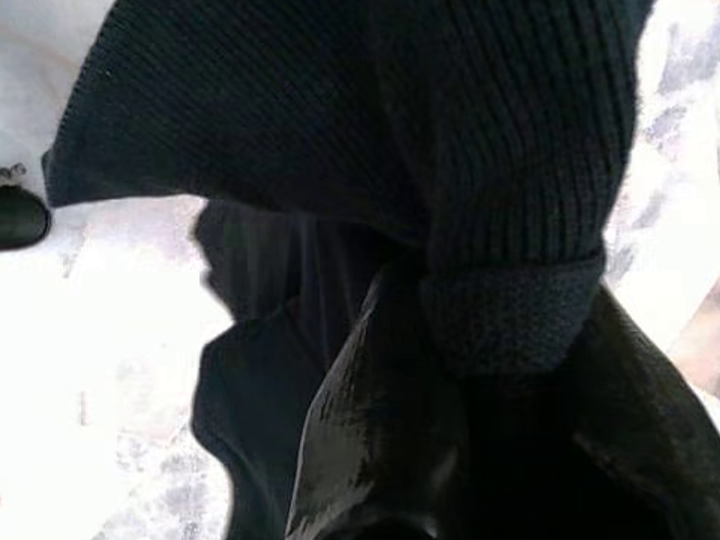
| range to the spot at pixel (56, 266) | 67 cm |
| nearest to cam (the spot at pixel (179, 326)|the spot at pixel (420, 323)) | The spot at pixel (420, 323) |
| the spot at pixel (275, 0) range from camera | 6 cm |
| the spot at pixel (704, 161) distance from viewpoint | 97 cm |
| camera-to-spot at pixel (255, 158) distance | 8 cm |
